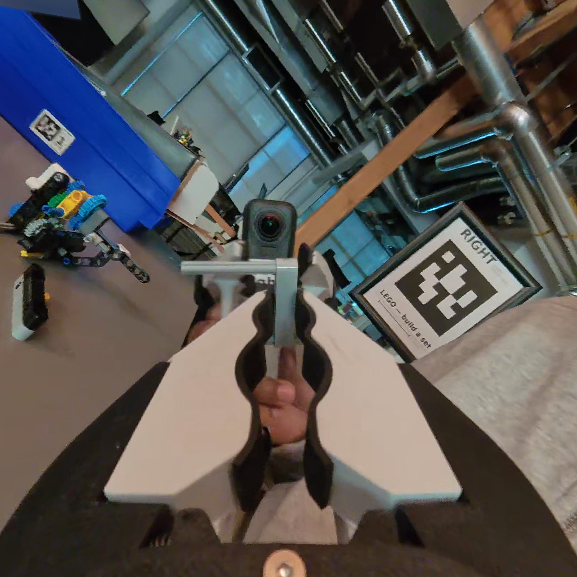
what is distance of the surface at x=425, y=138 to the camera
Estimated at 299.5 centimetres.

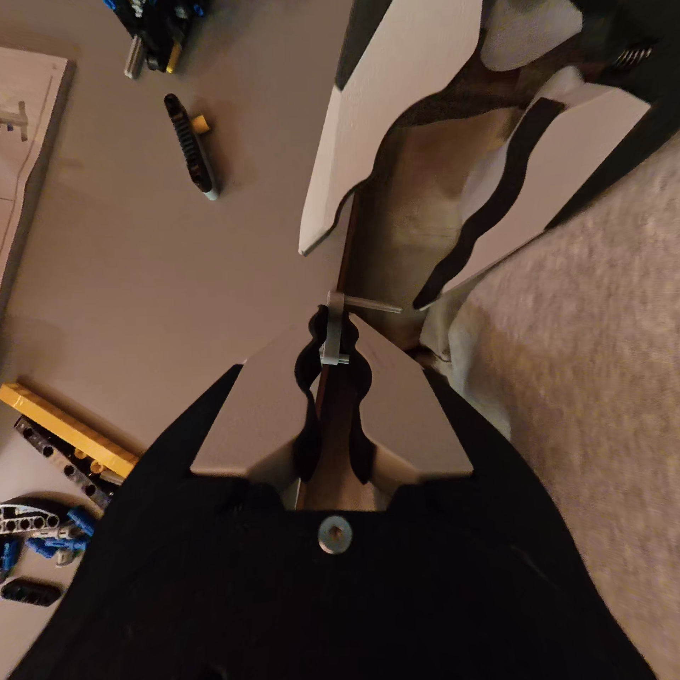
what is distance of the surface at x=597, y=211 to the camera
Estimated at 11.1 centimetres.

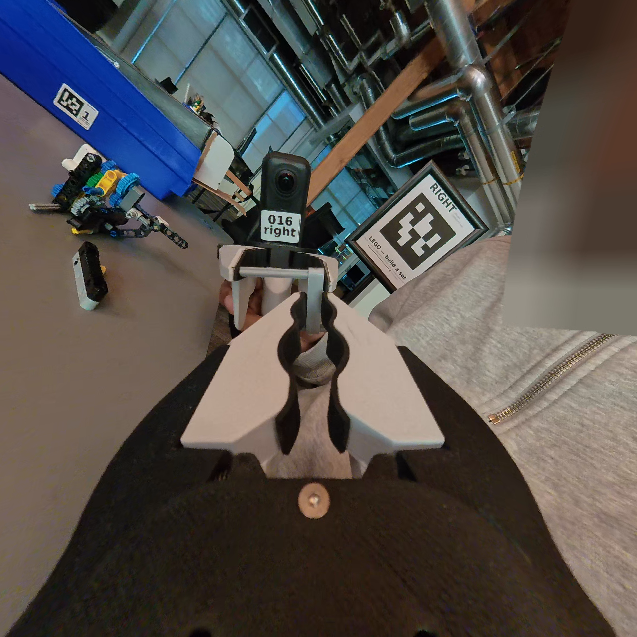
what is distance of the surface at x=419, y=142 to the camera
Estimated at 346.4 centimetres.

